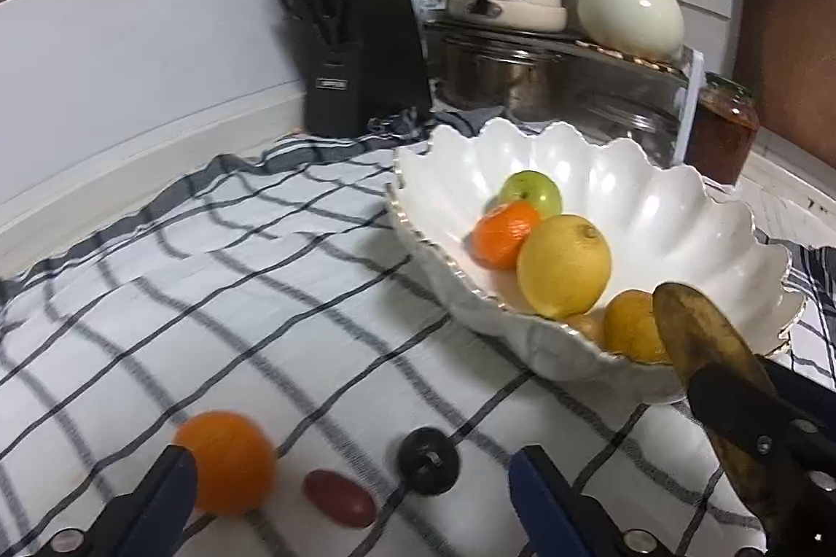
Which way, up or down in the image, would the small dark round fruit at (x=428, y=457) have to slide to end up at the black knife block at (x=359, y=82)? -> Up.
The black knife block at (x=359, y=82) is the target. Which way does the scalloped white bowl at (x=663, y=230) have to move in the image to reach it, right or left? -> Left.
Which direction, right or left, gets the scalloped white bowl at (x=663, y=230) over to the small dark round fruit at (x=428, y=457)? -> Left.
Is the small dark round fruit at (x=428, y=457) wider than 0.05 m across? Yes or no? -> No.
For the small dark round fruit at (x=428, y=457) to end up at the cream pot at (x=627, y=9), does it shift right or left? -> Right.
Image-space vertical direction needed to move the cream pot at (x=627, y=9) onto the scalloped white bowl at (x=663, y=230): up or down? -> Down.
